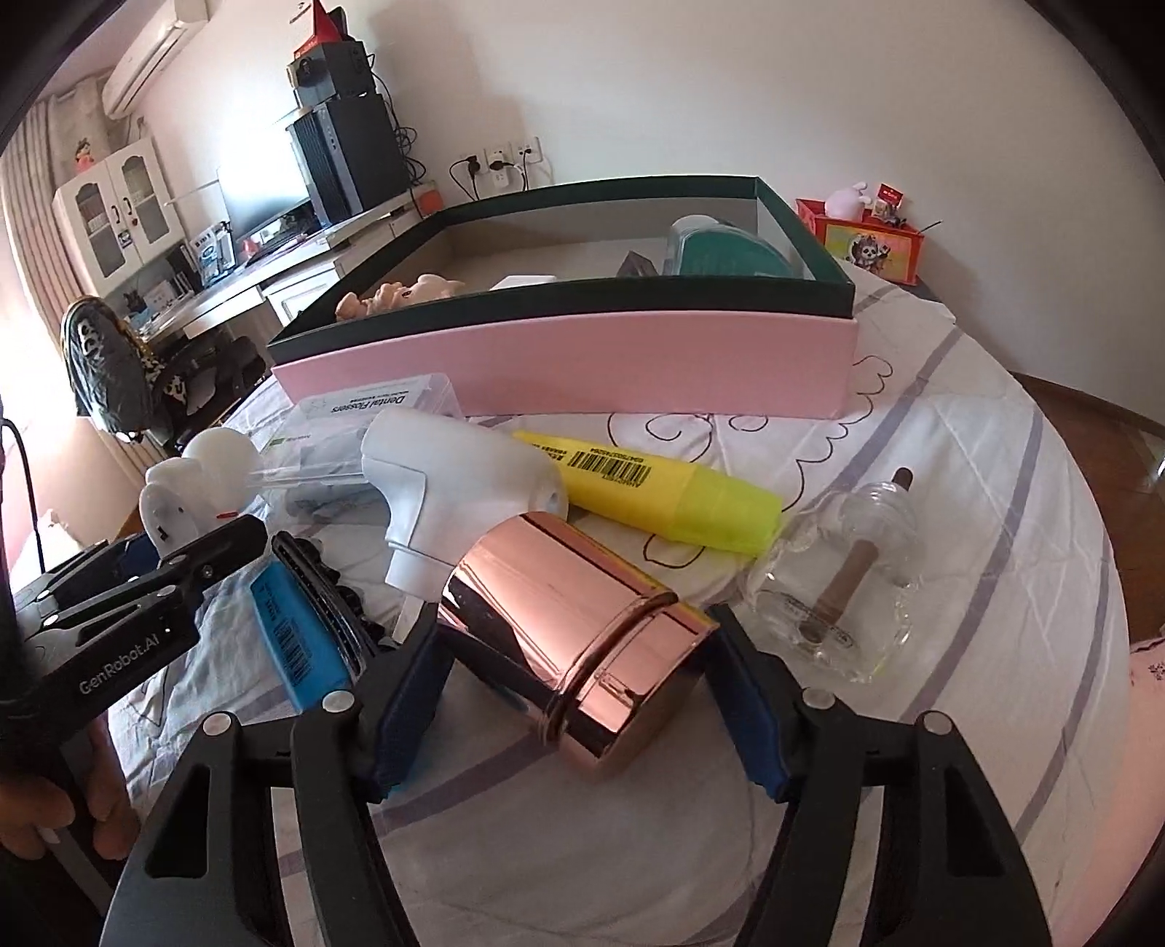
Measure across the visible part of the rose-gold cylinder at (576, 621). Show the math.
Real span ≈ 3.8 cm
Opposite edges: (521, 702), (621, 558)
Span in pixels = √((621 − 521)² + (702 − 558)²) = 175 px
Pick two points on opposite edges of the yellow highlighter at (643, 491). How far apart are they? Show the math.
Real span ≈ 2.4 cm
Opposite edges: (636, 527), (652, 455)
Span in pixels = √((652 − 636)² + (527 − 455)²) = 74 px
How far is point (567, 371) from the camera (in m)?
0.170
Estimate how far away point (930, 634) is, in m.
0.093
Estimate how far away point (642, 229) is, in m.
0.313
